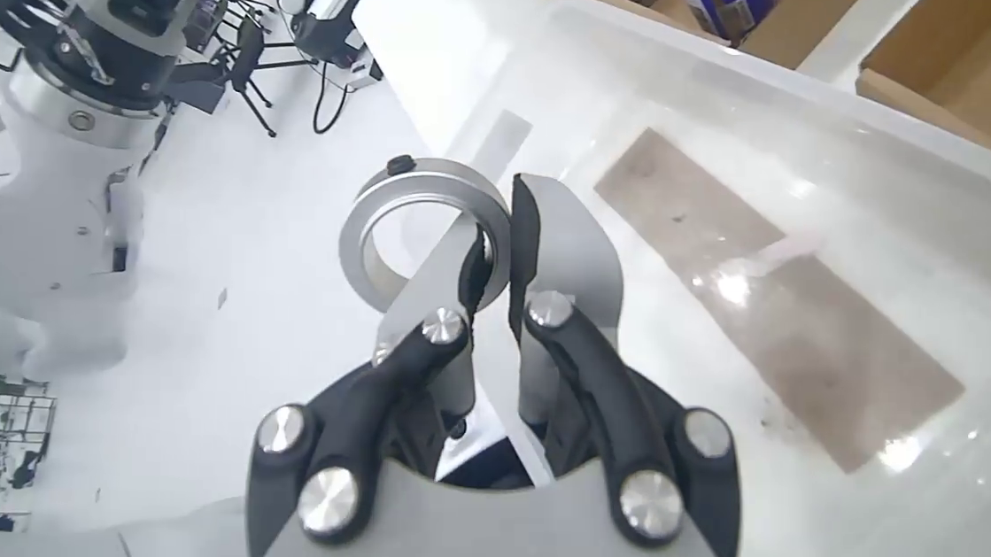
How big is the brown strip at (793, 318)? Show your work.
Physical size ≈ 21.0 cm
Endpoints: (627, 152), (908, 433)
Size in the image = √((908 - 627)² + (433 - 152)²) = 397 px
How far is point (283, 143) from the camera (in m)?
3.015
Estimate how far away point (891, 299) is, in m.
0.187
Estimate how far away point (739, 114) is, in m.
0.259
